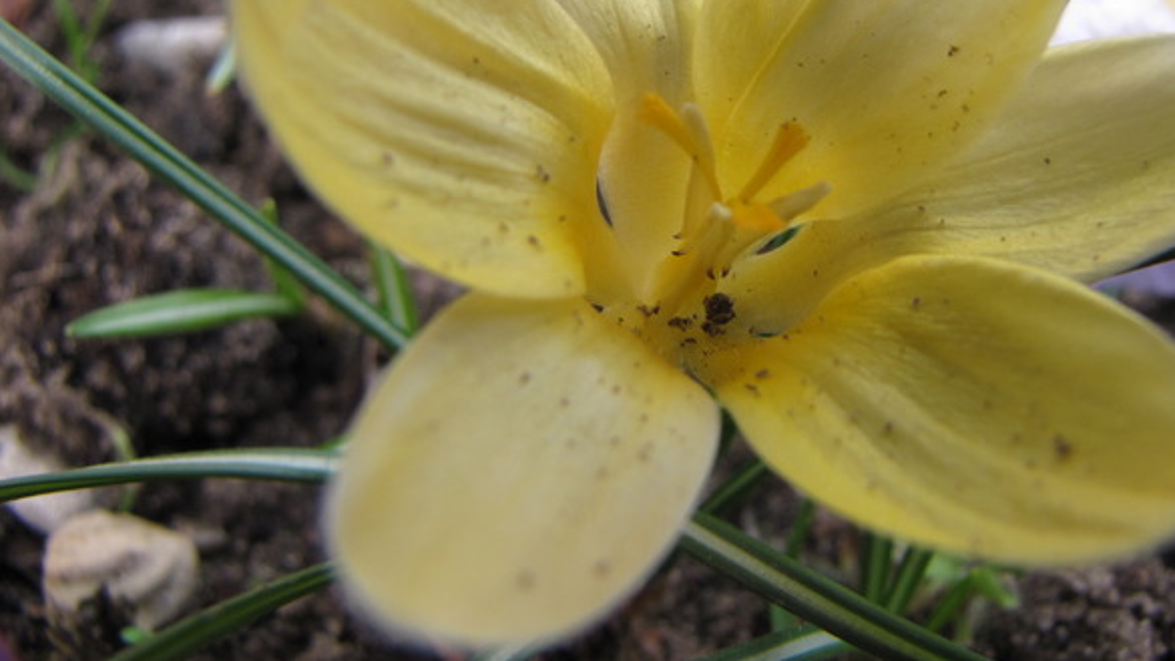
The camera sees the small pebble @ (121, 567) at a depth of one hundred sixteen millimetres.
